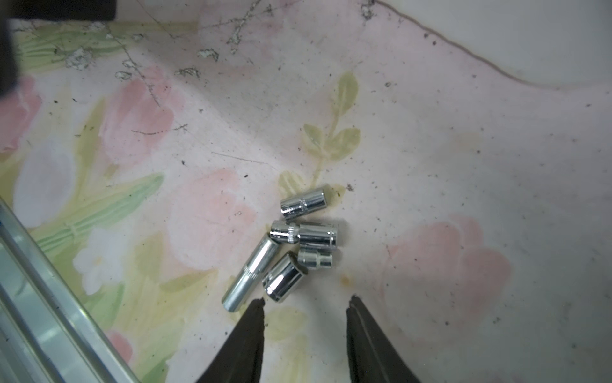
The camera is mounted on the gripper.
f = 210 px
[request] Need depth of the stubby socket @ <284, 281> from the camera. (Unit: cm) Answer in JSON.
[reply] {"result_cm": 11.5}
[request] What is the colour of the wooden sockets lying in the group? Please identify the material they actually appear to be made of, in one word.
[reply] Metal
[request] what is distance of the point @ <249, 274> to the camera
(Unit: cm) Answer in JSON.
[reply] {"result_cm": 12.2}
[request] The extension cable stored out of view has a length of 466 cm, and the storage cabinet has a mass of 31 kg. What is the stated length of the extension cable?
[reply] The stated length of the extension cable is 466 cm.
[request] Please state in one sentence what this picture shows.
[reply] The picture shows a small group of shiny metal sockets lying on a pale surface with a floral pattern, with the dark fingers of a gripper at the lower edge.
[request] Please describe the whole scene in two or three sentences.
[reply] Several silver-coloured metal sockets lie close together on a light surface printed with pink flowers and green leaves. Two dark gripper fingers reach in from the bottom edge, and a ridged, greyish object is partly visible at the lower left. Dark marks and cracks are scattered over the surface, mostly towards the top.
